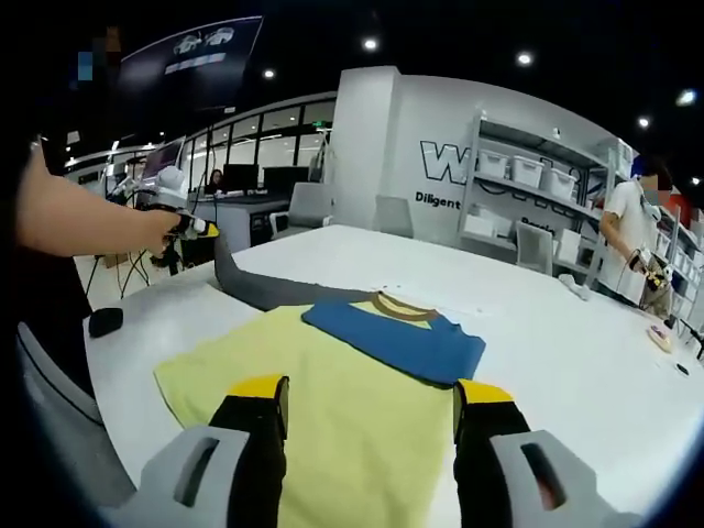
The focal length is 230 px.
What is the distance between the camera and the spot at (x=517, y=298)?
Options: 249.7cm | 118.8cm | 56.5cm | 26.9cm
56.5cm
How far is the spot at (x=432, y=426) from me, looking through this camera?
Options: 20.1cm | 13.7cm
20.1cm
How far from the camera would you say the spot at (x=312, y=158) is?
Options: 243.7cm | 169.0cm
243.7cm
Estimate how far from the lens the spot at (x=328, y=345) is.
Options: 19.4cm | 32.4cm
32.4cm
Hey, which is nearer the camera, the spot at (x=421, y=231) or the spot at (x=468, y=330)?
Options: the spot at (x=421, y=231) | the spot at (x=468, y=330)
the spot at (x=468, y=330)
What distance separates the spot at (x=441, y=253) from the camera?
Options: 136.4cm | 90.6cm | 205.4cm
90.6cm
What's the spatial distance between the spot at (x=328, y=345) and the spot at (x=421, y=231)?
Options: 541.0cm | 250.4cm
250.4cm
